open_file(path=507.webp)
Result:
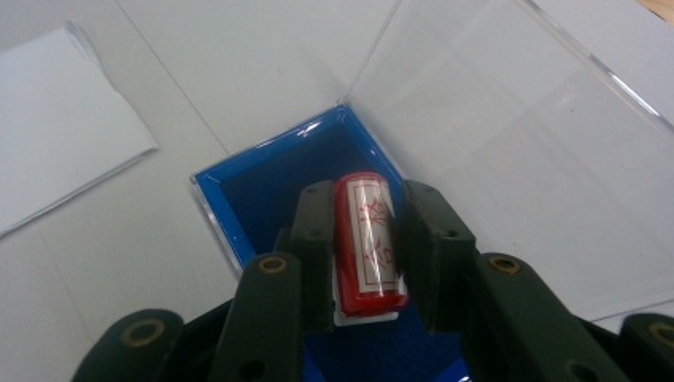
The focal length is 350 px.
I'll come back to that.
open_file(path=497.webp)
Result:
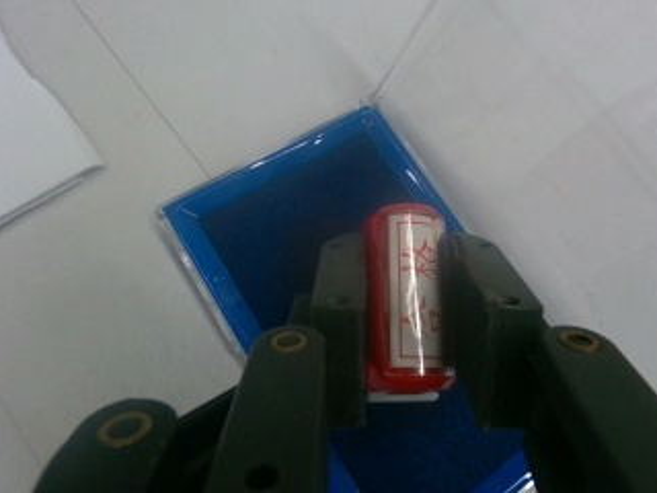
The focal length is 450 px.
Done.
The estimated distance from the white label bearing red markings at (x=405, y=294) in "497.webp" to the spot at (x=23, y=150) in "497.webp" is 14.8cm.
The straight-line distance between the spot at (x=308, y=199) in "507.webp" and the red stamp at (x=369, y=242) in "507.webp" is 2.1cm.
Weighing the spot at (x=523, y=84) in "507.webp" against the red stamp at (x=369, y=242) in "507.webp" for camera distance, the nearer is the red stamp at (x=369, y=242) in "507.webp".
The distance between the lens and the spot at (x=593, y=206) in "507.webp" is 18.0cm.
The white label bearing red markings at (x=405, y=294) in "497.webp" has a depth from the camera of 9.6cm.
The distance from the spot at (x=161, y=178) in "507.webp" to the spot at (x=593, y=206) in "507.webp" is 22.4cm.
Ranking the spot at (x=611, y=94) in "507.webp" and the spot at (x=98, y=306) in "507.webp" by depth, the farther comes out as the spot at (x=611, y=94) in "507.webp".
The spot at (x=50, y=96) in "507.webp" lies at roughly 18.5cm from the camera.
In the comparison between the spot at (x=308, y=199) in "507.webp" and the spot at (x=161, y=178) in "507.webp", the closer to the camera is the spot at (x=308, y=199) in "507.webp".
